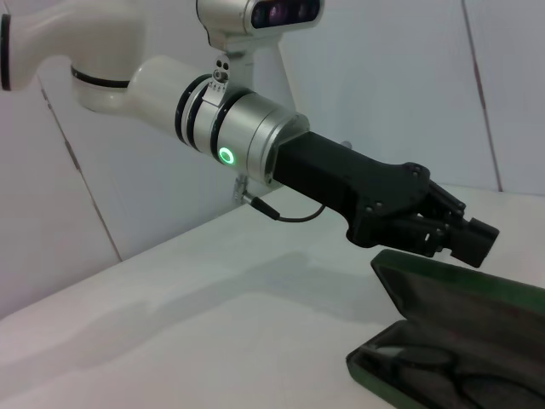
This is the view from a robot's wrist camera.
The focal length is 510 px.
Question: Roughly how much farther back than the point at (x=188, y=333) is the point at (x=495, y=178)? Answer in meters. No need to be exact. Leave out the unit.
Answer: 0.11

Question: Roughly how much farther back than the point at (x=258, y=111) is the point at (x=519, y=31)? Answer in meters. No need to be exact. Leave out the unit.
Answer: 0.15

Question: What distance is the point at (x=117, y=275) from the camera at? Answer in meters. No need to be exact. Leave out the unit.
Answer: 0.76

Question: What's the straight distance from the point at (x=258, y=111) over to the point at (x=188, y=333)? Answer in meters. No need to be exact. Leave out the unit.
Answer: 0.26

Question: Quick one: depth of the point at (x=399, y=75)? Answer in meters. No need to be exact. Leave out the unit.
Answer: 0.71

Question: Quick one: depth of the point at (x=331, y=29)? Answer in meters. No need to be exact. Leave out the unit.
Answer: 0.79

